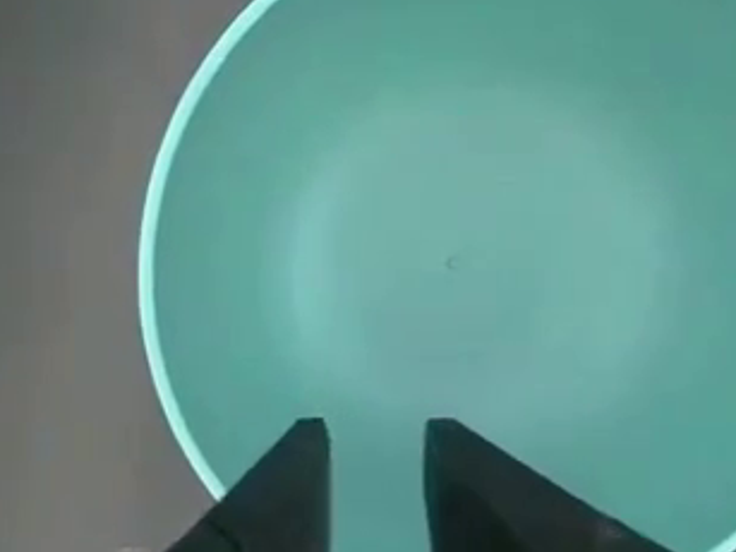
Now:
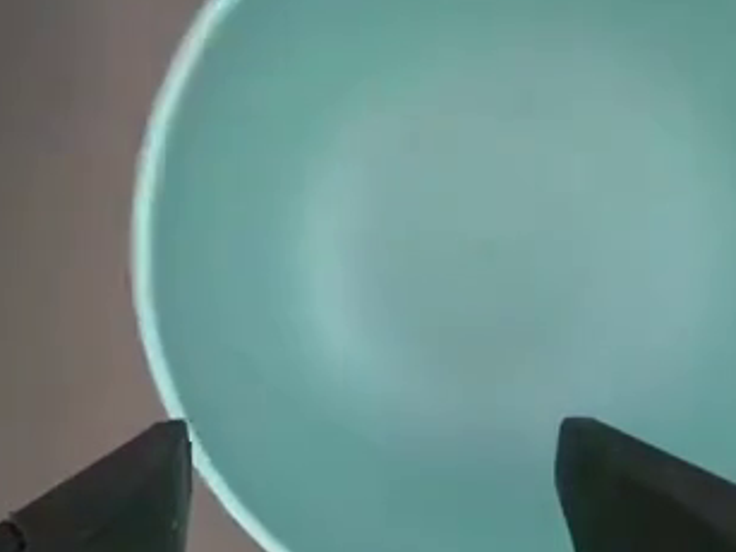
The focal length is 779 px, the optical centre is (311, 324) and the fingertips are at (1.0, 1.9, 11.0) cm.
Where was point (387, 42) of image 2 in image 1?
[399, 66]
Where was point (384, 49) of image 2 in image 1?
[396, 72]
